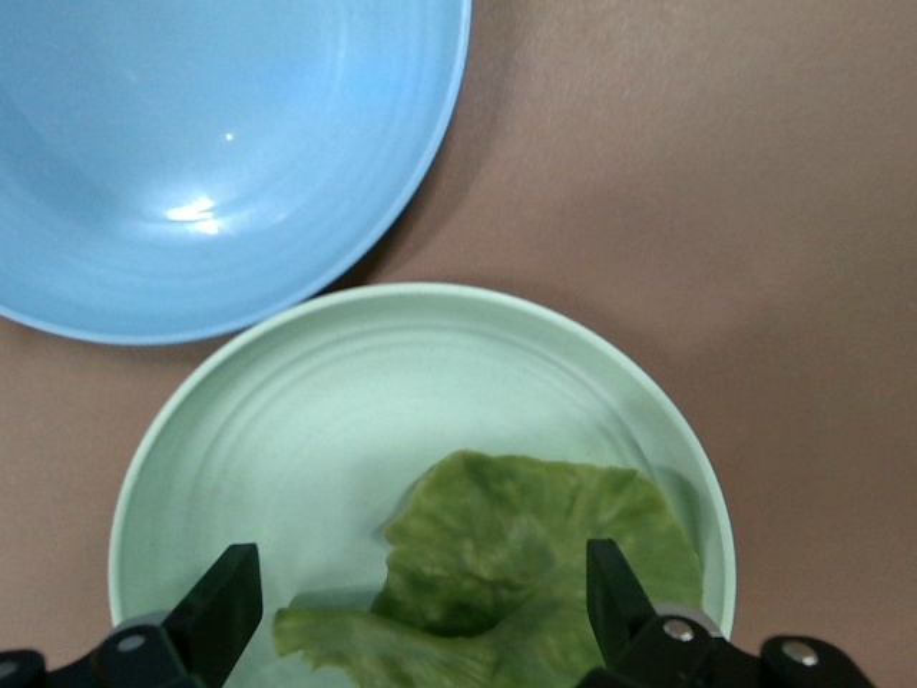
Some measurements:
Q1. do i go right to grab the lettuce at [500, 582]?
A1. Yes.

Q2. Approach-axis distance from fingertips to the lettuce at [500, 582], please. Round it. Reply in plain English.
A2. The approach-axis offset between the TCP and the lettuce at [500, 582] is 0.02 m.

